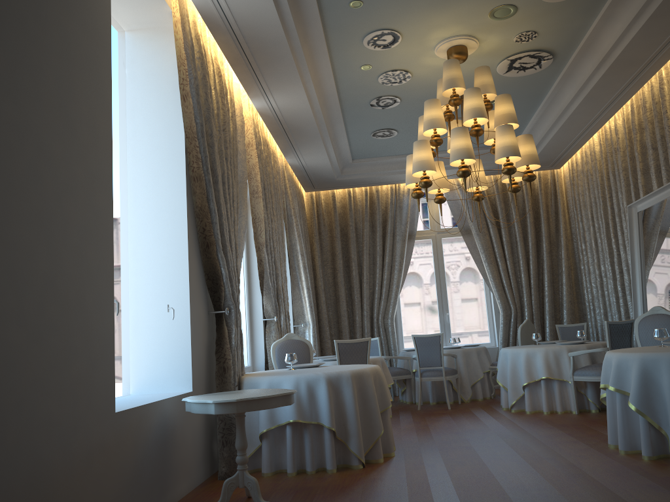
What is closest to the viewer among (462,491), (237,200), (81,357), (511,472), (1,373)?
(1,373)

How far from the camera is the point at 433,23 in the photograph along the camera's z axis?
610cm

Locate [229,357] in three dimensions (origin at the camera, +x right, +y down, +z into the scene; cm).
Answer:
(-96, 97, 524)

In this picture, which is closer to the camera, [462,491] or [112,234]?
[112,234]

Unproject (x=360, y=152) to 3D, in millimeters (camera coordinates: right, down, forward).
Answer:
(453, -1725, 10165)

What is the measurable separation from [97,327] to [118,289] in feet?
54.2

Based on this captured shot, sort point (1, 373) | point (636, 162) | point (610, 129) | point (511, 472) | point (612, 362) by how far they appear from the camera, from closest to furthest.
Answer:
point (1, 373) → point (511, 472) → point (612, 362) → point (636, 162) → point (610, 129)

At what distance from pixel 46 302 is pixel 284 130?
567 cm

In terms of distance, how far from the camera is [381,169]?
10690 millimetres

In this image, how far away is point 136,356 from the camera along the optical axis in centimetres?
491

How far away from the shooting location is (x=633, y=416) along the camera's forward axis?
16.0ft

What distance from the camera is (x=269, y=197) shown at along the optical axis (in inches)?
313

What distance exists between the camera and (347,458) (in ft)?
16.6

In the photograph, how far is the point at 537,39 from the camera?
6591mm

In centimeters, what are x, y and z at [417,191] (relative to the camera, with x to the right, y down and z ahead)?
(92, -67, 651)

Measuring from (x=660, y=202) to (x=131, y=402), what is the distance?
636cm

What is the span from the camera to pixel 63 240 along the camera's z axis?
10.0 feet

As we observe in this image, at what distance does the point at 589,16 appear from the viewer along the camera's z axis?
20.2 ft

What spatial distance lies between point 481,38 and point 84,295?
5.16 m

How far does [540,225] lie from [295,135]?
5503mm

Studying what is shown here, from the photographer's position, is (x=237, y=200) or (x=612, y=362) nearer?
(x=612, y=362)

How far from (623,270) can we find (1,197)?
851 centimetres

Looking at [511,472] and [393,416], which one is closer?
[511,472]
